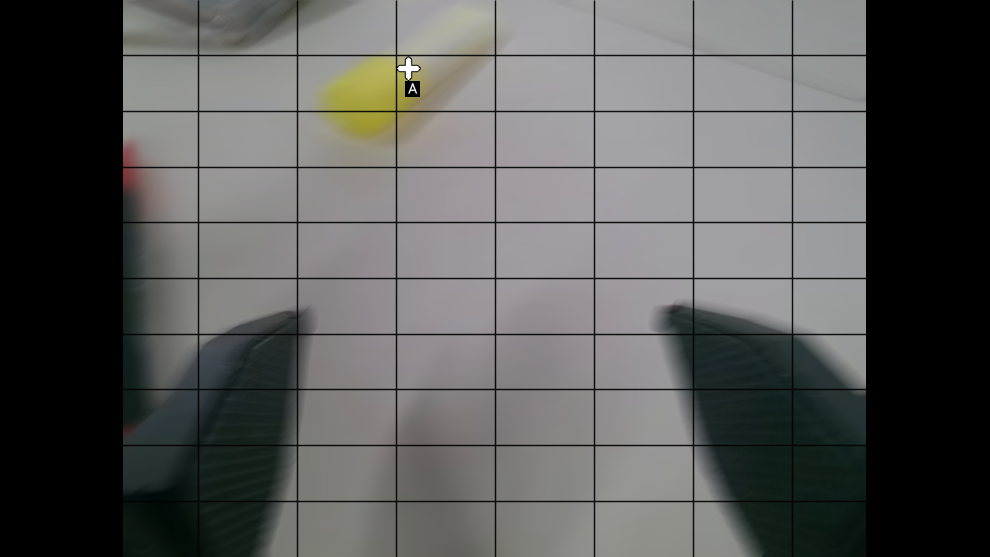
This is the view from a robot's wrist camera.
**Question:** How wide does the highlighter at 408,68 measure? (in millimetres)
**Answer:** It's about 22 millimeters across.

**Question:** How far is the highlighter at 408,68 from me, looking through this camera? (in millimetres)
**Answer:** 208 millimeters.

